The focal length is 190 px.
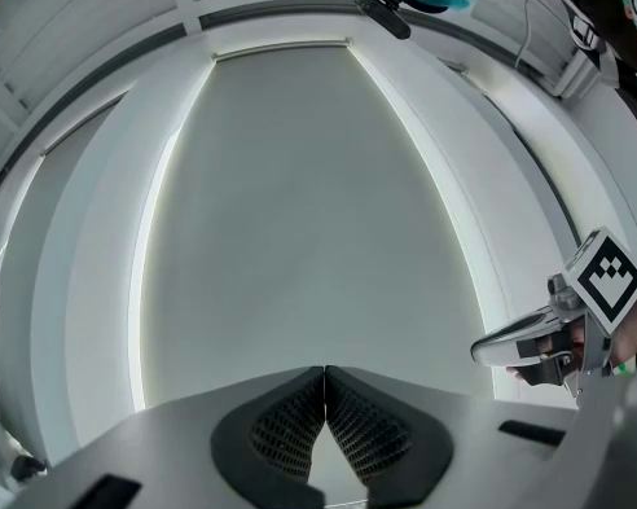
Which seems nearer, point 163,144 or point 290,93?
point 163,144

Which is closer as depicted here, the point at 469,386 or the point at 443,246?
the point at 469,386

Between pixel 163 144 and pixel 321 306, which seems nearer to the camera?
pixel 321 306

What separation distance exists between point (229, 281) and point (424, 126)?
0.75m

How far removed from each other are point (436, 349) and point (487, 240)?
0.926ft

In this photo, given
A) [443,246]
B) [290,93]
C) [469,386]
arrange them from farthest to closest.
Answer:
[290,93] > [443,246] > [469,386]

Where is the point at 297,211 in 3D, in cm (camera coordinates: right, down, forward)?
(-5.3, -10.7, 48.5)

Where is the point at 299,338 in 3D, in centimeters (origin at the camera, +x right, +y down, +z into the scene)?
(-3.8, 16.7, 36.6)

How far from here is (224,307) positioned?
39.1 cm

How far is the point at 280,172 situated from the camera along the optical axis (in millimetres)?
540

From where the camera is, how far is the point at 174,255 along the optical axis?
44.1 cm

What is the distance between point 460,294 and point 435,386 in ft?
0.72

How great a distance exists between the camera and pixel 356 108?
69.6cm

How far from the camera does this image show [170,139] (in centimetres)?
58.9

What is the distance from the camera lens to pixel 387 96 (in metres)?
0.72

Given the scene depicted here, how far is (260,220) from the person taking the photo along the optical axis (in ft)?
1.56

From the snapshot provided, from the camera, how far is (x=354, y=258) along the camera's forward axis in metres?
0.43

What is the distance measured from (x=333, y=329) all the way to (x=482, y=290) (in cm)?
37.2

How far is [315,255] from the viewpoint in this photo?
437mm

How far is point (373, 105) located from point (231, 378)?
3.402 ft

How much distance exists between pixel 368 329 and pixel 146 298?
0.54 m

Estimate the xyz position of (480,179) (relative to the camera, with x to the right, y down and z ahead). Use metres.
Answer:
(0.392, -0.193, 0.382)

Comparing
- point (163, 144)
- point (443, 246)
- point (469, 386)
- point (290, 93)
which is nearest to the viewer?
point (469, 386)
